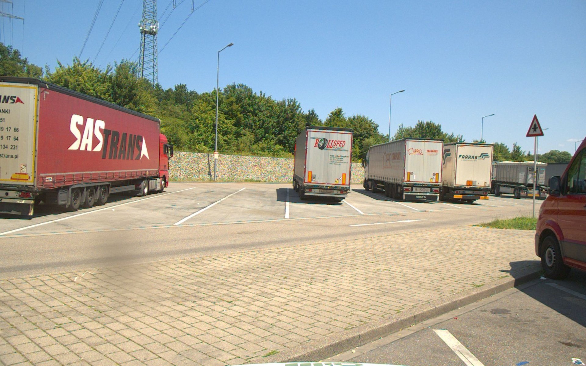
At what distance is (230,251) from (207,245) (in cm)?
100

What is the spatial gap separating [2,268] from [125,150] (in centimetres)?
1506

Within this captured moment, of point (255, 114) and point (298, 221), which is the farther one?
point (255, 114)

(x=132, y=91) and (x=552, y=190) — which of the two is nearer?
(x=552, y=190)

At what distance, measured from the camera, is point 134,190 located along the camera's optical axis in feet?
83.3

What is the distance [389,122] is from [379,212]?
47346 millimetres

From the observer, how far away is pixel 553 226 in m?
8.16

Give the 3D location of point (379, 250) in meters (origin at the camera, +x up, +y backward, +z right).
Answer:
(-1.31, -9.65, 1.61)

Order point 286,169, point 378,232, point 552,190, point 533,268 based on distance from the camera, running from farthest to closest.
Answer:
1. point 286,169
2. point 378,232
3. point 533,268
4. point 552,190

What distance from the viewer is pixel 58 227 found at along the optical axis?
13.8 metres

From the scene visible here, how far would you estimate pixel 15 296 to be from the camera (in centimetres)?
555

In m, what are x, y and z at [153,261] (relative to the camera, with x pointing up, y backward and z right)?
(-1.31, -8.31, -2.42)

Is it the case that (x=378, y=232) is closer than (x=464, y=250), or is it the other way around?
(x=464, y=250)

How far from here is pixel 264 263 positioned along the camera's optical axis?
793 centimetres

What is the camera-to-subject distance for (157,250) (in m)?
9.85

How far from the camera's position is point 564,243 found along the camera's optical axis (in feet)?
25.6

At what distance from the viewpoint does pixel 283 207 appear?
23.2 metres

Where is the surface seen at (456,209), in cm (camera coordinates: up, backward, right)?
(-154, -2712, 872)

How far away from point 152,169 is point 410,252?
789 inches

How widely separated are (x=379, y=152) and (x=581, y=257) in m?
33.9

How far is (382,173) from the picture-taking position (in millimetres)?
38842

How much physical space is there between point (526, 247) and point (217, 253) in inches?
261

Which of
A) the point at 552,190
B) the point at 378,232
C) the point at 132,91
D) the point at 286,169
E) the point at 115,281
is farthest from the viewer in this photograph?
the point at 286,169
